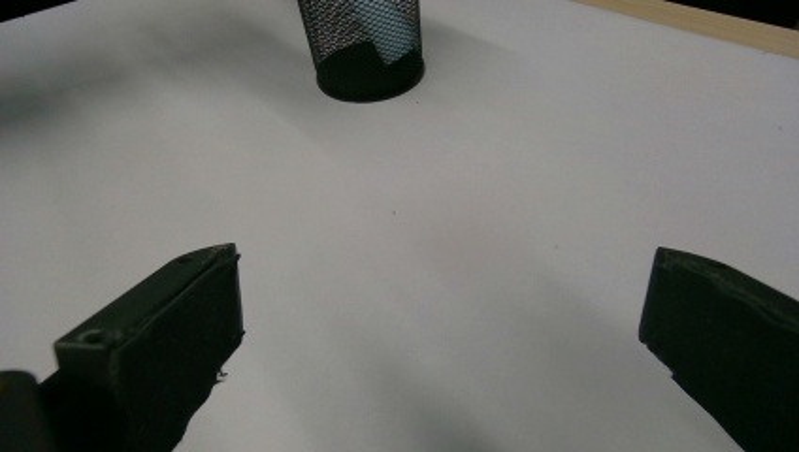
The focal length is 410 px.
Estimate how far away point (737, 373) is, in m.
0.06
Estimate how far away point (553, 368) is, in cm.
15.9
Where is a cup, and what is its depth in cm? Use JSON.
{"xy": [364, 46], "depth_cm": 26.5}
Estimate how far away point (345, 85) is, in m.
0.28
